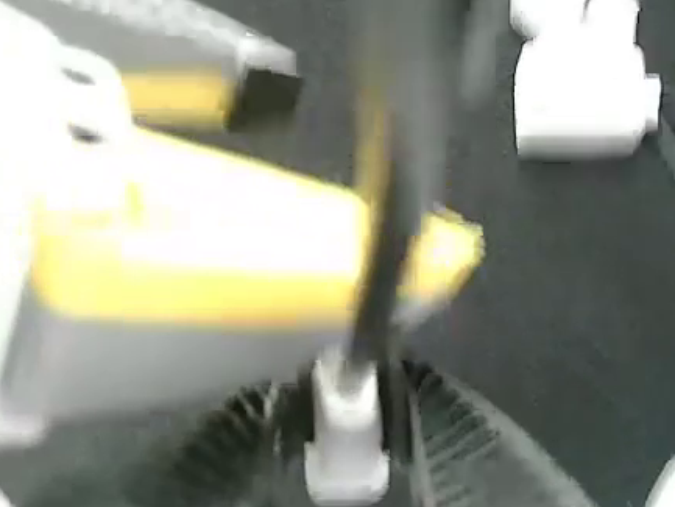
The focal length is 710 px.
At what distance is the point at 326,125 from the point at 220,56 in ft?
0.537

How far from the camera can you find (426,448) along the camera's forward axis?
0.332 ft

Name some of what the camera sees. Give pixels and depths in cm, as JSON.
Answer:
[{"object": "small white plastic plug", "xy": [346, 454], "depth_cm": 11.8}]

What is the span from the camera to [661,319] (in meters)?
0.251

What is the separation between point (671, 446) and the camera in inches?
9.29

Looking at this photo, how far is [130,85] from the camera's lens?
4.89 inches

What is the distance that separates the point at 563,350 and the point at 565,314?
13 mm

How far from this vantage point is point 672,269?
25.8cm

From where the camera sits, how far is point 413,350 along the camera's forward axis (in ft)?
0.836

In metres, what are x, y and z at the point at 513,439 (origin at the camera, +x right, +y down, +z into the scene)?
(0.026, 0.027, 0.102)

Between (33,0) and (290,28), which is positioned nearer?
(33,0)

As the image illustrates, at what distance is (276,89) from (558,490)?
0.089m

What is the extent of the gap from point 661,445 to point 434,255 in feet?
0.597

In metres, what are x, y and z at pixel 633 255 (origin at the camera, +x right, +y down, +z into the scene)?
(0.112, 0.001, 0.261)

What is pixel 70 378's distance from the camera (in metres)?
0.087

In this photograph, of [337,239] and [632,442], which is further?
[632,442]

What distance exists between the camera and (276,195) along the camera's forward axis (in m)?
0.092

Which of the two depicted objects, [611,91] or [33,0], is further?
[611,91]
